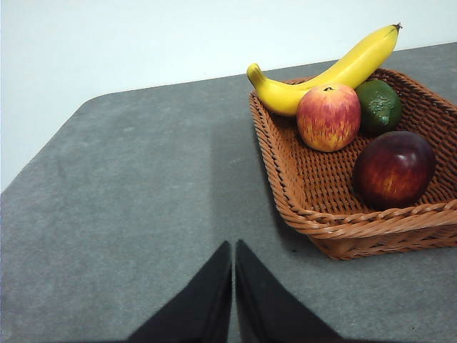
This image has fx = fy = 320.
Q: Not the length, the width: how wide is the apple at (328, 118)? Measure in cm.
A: Best guess: 6.9cm.
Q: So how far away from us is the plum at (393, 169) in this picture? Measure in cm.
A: I'd estimate 25.7cm.
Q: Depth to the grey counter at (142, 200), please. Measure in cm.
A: Approximately 36.2cm.
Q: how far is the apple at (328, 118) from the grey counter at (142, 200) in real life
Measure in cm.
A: Around 22.1cm.
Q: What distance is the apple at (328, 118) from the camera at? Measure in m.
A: 0.342m.
